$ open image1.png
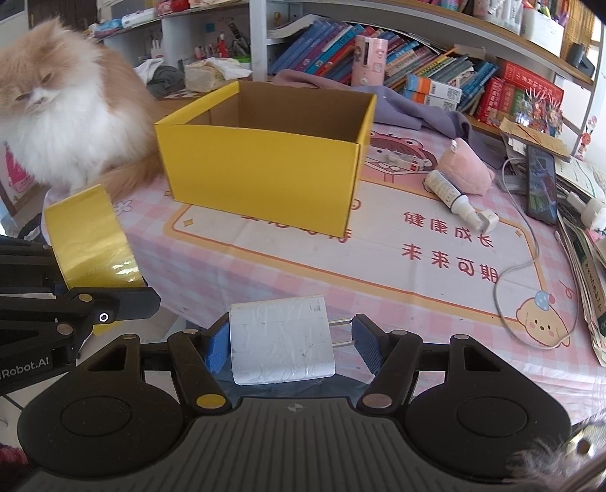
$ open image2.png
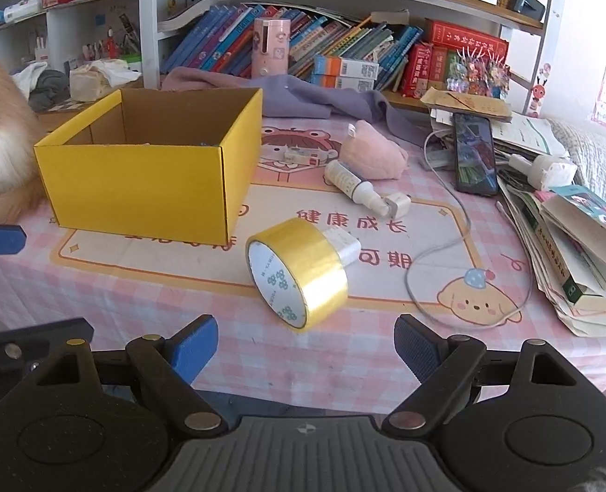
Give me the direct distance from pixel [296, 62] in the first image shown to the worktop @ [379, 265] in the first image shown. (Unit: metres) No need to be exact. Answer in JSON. {"result_m": 0.70}
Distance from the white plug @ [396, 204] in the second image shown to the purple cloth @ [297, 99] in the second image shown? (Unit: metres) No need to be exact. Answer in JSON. {"result_m": 0.37}
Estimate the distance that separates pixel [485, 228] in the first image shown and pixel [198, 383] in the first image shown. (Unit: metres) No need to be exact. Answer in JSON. {"result_m": 0.39}
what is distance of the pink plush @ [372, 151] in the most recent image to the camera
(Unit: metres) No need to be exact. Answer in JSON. {"result_m": 0.46}
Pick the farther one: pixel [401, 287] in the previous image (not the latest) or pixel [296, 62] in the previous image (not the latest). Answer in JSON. {"result": "pixel [296, 62] in the previous image (not the latest)"}
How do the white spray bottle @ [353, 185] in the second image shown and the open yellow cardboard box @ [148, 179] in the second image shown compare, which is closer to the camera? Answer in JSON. {"result": "open yellow cardboard box"}
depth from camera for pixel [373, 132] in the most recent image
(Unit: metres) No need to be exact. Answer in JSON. {"result_m": 0.47}
